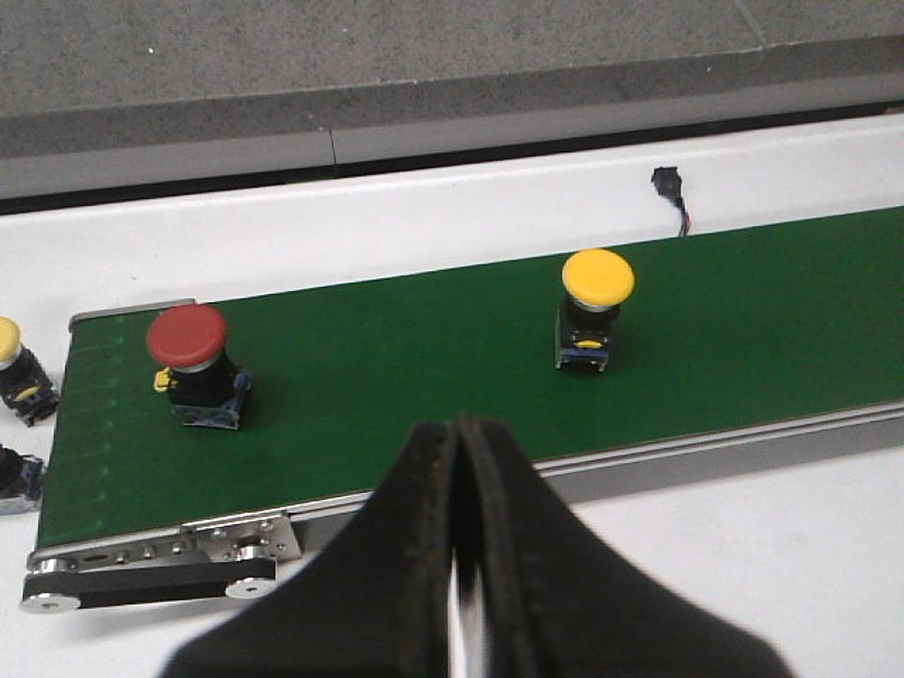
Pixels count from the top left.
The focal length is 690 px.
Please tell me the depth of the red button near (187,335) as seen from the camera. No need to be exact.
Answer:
It's about 35 cm away.
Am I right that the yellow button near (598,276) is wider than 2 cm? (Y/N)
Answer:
Y.
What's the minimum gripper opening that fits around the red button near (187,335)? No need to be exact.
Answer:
4 cm
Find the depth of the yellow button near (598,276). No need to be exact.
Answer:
37 cm or so.
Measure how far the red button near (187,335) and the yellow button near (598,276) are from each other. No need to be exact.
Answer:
approx 22 cm
